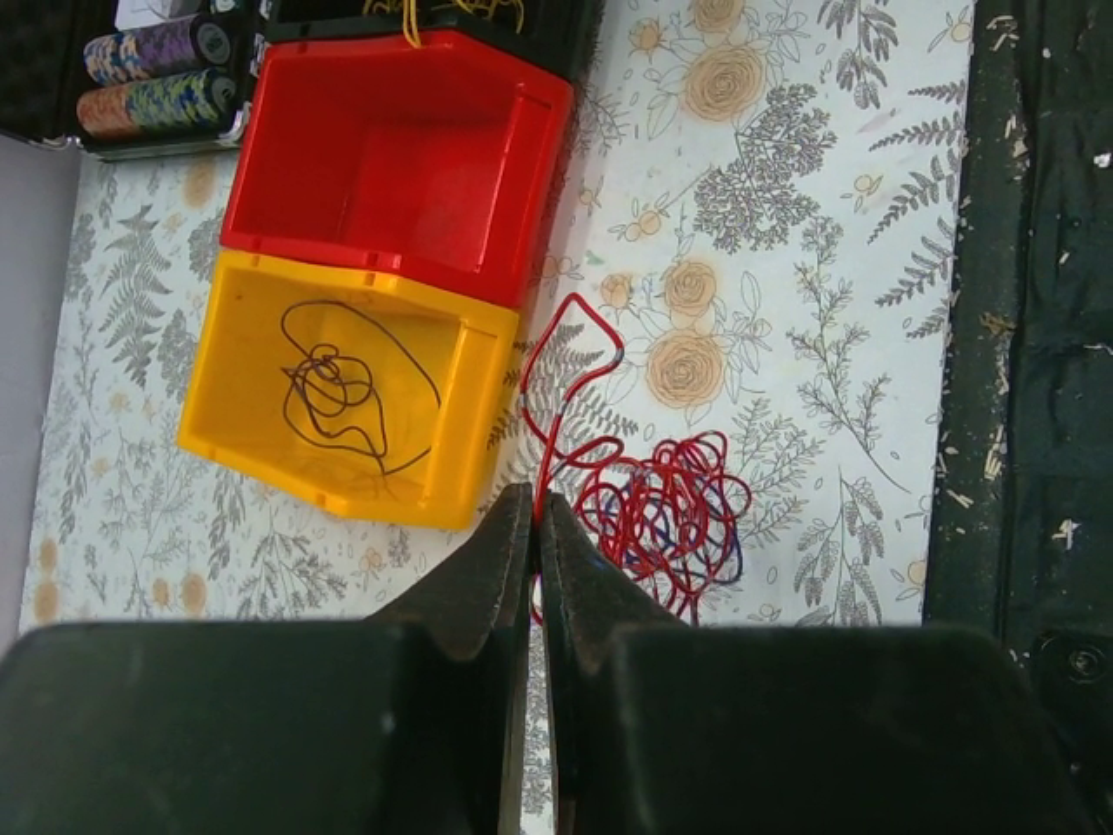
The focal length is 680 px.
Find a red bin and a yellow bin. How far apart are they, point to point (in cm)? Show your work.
Red bin: pixel (395, 157), depth ≈ 43.8 cm
Yellow bin: pixel (345, 387), depth ≈ 43.5 cm
Difference across the image ≈ 15.1 cm
Depth difference = 43.8 - 43.5 = 0.3 cm
Total distance = sqrt(difference across the image^2 + depth difference^2) = sqrt(15.1^2 + 0.3^2) = 15.1 cm
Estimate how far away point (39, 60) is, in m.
0.545
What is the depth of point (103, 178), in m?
0.599
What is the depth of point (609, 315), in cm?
36.1
